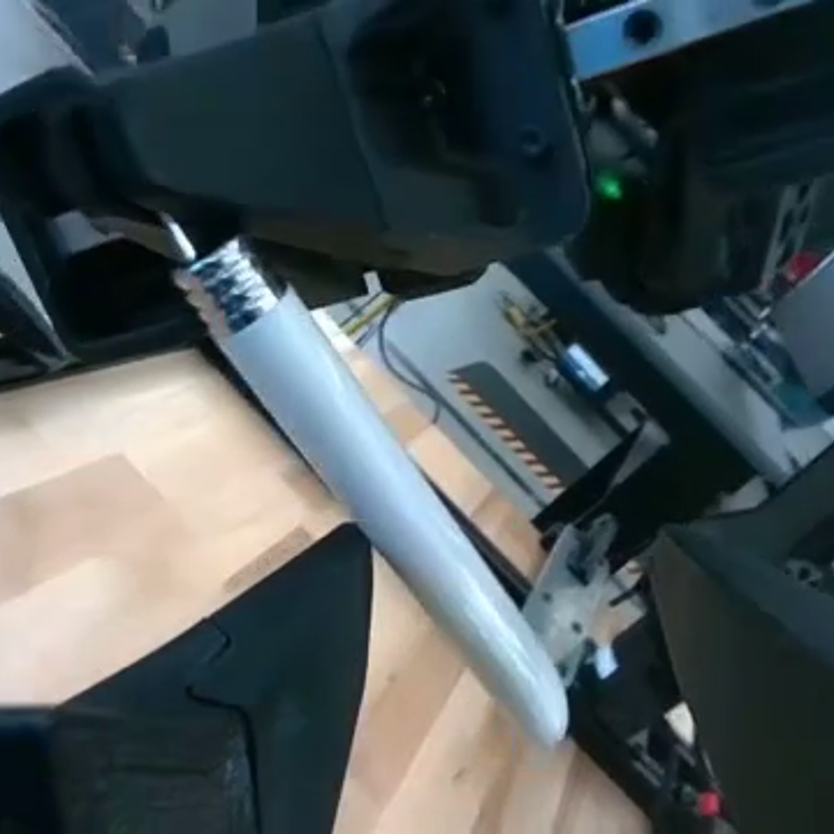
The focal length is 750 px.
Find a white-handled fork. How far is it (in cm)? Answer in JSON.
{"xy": [374, 485], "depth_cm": 9.1}
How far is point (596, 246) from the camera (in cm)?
24.8
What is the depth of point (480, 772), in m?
0.40
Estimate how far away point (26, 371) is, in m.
0.37
